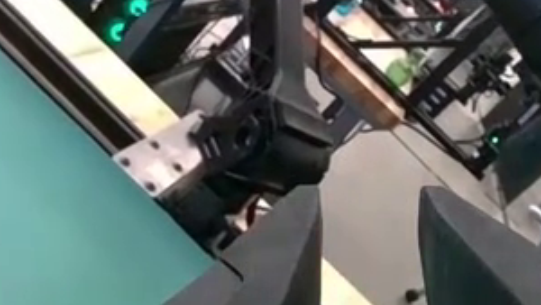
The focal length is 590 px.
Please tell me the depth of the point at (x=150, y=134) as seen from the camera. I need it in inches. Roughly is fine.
23

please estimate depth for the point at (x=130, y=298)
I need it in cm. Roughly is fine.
43

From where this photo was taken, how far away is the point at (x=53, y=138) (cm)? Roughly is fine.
49

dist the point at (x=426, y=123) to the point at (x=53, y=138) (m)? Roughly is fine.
1.24

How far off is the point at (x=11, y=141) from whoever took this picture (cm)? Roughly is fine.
46

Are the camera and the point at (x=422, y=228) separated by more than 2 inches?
yes

